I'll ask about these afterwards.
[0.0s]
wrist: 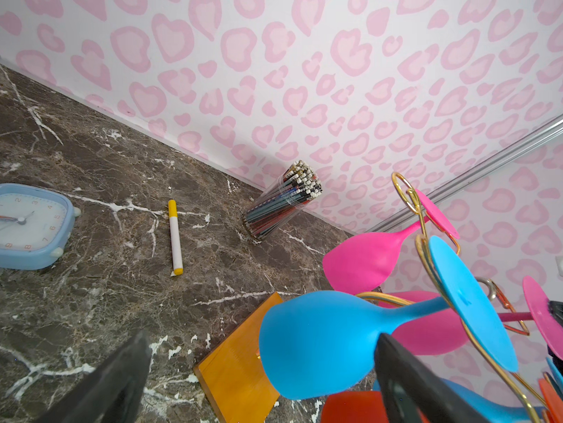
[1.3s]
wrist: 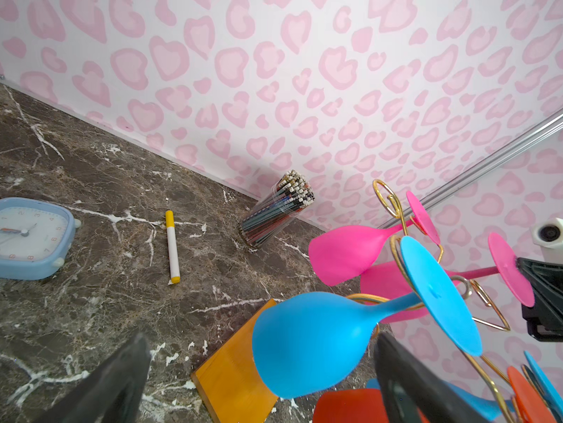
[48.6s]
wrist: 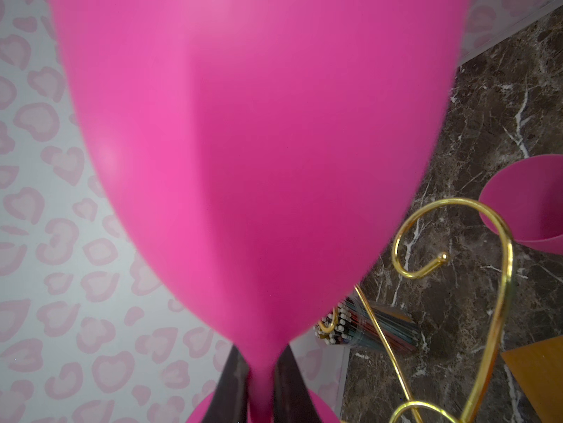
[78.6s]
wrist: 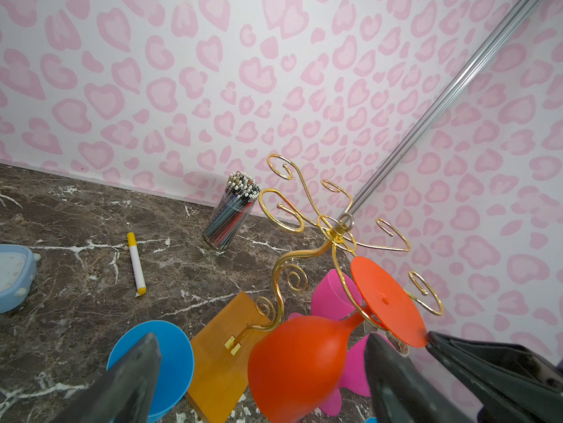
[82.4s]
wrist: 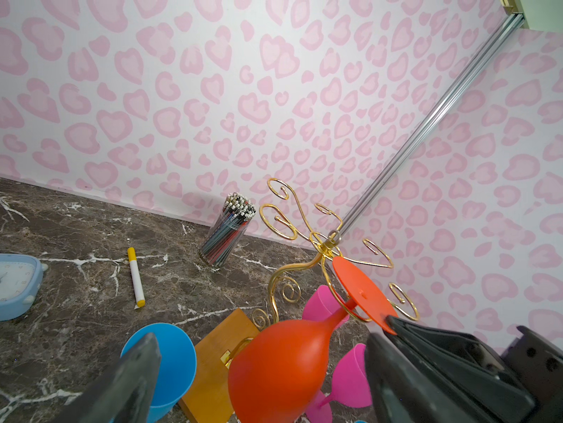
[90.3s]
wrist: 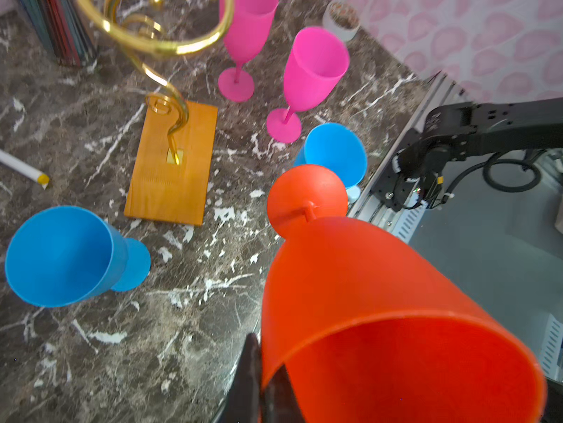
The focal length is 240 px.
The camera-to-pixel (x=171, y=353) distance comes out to 33.8 cm.
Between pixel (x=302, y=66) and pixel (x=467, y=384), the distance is 33.3 cm.
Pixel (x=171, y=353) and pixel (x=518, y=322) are 66.8 cm apart.
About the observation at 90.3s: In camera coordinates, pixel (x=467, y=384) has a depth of 9.3 cm.
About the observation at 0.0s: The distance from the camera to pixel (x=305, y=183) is 47.0 cm.
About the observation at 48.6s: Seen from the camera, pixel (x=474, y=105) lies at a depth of 50.3 cm.
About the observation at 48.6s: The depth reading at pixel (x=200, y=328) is 49.7 cm.
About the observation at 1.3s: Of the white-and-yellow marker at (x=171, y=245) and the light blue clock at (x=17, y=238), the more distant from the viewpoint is the white-and-yellow marker.
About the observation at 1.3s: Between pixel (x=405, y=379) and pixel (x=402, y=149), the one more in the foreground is pixel (x=405, y=379).
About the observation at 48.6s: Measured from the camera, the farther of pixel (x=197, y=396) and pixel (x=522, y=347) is pixel (x=197, y=396).
